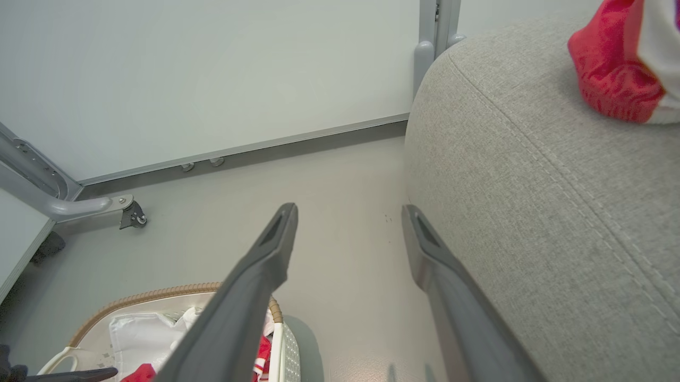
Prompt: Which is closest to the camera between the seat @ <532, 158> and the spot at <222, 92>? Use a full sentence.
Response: Weighing the seat @ <532, 158> against the spot at <222, 92> for camera distance, the nearer is the seat @ <532, 158>.

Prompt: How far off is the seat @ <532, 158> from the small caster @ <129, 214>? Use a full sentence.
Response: The distance of the small caster @ <129, 214> from the seat @ <532, 158> is about 771 millimeters.

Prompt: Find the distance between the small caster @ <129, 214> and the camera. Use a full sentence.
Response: Looking through the camera, the small caster @ <129, 214> is about 609 millimeters away.

